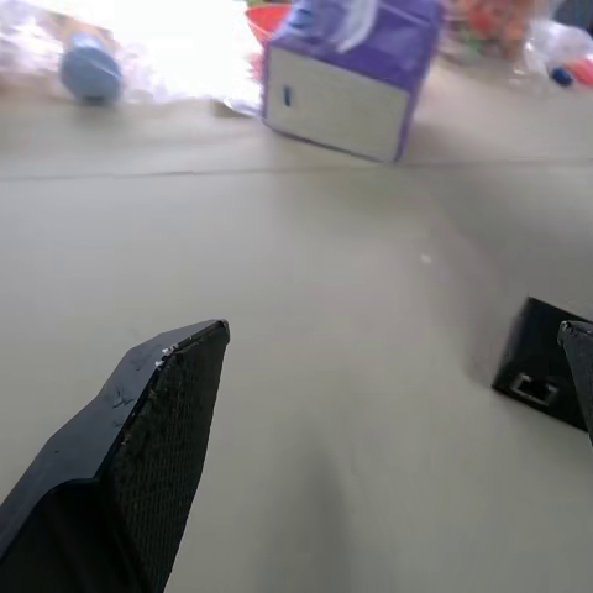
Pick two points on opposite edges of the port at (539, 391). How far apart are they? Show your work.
Physical size ~ 1.5 cm
Edge pixels: (513, 381), (554, 397)
Size in pixels = sqrt((554 - 513)**2 + (397 - 381)**2) = 44 px
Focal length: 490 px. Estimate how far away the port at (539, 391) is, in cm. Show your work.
Distance from the camera = focal length * physical size / size in pixels = 490 * 1.5 / 44 = 16.7 cm
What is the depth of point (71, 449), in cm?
6.0
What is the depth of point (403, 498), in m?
0.141
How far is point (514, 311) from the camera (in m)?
0.208
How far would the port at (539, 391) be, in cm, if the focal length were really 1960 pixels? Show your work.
Distance from the camera = focal length * physical size / size in pixels = 1960 * 1.5 / 44 = 66.8 cm
